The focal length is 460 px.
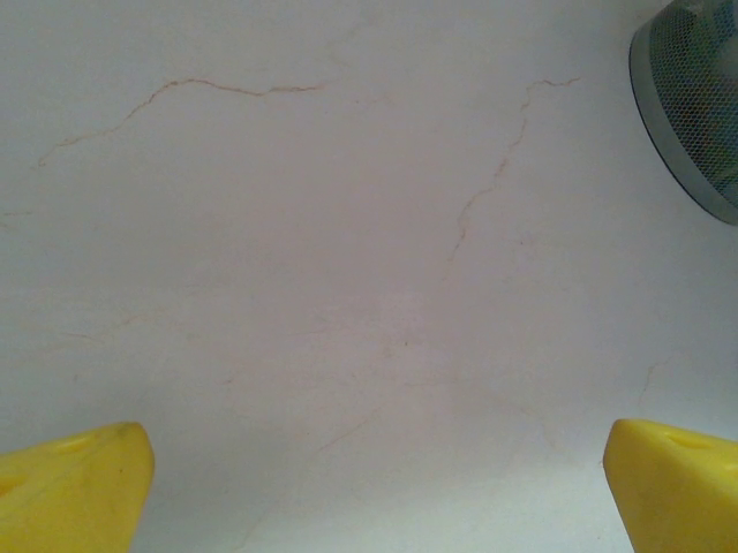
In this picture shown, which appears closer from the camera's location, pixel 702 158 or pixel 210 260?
pixel 210 260

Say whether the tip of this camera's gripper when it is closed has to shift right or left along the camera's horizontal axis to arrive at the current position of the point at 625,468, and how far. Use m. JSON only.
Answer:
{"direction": "right", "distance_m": 0.048}

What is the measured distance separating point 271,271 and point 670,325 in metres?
0.287

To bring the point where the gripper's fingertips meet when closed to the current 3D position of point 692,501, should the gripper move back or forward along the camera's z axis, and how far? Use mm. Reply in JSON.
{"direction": "back", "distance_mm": 24}

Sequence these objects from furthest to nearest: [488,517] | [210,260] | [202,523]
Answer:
1. [488,517]
2. [210,260]
3. [202,523]

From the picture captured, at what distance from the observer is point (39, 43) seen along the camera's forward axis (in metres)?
0.173

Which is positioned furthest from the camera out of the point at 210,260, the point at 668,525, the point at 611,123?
the point at 611,123

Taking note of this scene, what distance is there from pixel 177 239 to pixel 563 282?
21.9cm

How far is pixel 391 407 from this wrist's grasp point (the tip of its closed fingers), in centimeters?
11.1

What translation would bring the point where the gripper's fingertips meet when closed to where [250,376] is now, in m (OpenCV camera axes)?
(-0.048, 0.004, 0.084)

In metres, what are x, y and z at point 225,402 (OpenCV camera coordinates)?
(-0.054, 0.048, 0.171)

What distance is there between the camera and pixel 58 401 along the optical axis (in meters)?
0.147

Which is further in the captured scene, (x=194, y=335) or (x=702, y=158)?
(x=702, y=158)

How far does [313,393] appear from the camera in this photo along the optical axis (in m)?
0.187

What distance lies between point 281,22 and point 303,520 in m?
0.231

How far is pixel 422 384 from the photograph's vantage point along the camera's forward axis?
0.212 m

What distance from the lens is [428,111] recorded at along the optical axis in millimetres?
261

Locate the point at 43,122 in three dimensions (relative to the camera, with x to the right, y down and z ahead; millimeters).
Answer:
(-121, -57, 166)

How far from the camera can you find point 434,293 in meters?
0.229

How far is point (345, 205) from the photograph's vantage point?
0.218 m

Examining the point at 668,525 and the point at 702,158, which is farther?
the point at 702,158

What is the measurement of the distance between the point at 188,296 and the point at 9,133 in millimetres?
85

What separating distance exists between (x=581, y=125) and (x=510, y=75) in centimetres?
7.1

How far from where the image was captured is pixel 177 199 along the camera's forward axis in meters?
0.182

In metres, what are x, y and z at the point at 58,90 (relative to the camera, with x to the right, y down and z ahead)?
(-0.119, -0.071, 0.171)

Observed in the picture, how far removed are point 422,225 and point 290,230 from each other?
0.238 ft

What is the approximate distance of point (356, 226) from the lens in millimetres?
218
